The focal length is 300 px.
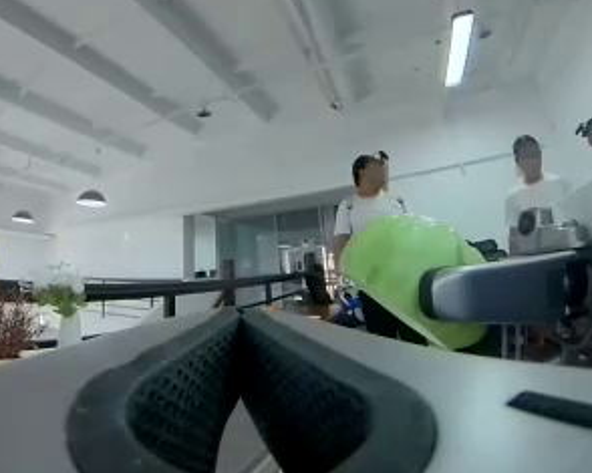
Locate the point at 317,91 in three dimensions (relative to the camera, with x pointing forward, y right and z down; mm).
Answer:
(4184, 369, -2123)

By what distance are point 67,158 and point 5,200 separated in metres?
1.815

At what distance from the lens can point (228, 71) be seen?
345.2 centimetres

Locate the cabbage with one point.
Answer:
[399, 274]

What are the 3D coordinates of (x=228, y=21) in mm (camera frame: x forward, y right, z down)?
(2646, -662, -2286)

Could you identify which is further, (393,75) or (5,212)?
(5,212)

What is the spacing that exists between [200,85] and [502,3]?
398.8 cm

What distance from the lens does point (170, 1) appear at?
222.9cm

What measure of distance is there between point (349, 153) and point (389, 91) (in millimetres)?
1149

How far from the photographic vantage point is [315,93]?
4.245 m

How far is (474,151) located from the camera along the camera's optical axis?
3935 millimetres

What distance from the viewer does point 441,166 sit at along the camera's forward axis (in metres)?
4.086

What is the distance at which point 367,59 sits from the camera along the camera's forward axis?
3.483 meters

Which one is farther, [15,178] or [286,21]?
[15,178]

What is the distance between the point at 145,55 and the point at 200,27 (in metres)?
0.959

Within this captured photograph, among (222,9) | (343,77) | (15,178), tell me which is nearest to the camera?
(222,9)

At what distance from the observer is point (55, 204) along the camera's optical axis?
5611 mm

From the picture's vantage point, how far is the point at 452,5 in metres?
2.504
